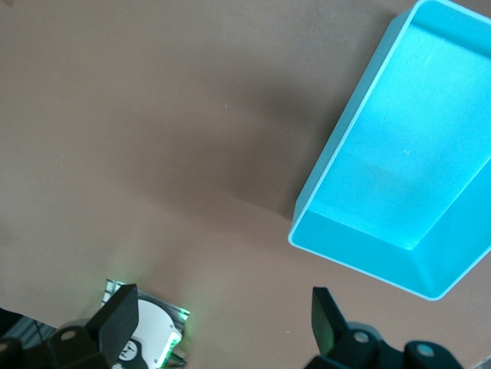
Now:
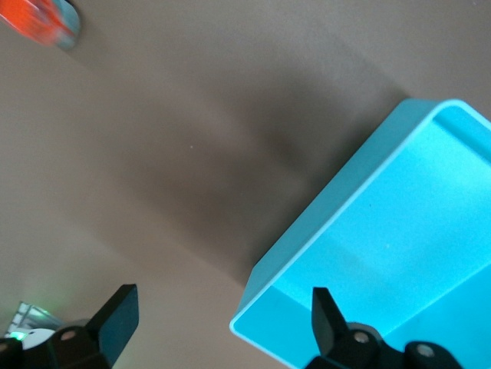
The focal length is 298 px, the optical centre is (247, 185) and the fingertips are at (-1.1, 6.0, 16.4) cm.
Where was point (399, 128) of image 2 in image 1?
[388, 42]
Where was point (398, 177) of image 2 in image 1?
[400, 86]
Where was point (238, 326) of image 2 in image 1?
[295, 239]
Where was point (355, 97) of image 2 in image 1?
[352, 28]
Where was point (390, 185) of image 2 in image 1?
[394, 93]
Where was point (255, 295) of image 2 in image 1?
[301, 212]
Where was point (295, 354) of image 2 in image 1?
[353, 259]
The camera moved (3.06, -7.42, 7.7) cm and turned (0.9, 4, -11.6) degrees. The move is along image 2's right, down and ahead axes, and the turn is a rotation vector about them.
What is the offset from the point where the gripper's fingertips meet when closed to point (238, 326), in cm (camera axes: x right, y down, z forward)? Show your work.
In image 1: (295, 239)
Lens distortion: small
Without the rotation = (295, 239) rotated by (-0.9, -4, 11.6) degrees = (262, 250)
Parallax in y = 250 - 326 = -76 px
Pixels from centre = 250 - 185 = 65 px
Depth = (focal length · move down - pixels from centre · move ahead) / parallax = (298 · (-7.42) - 65 · 7.7) / (-76) = (-2211.16 - 500.5) / (-76) = -2711.66 / (-76) = 35.7 cm
Right of the camera = (x - centre x) · depth / focal length = (238 - 247) · 35.7 / 298 = -1.1 cm
Down from the camera = (y - centre y) · depth / focal length = (326 - 185) · 35.7 / 298 = 16.9 cm
Offset = (right, down, depth) - fingertips = (-1.1, 16.9, 35.7) - (-1.1, 6.0, 16.4) = (0.0, 10.9, 19.3) cm
Would closing now pinch that exact spot? no
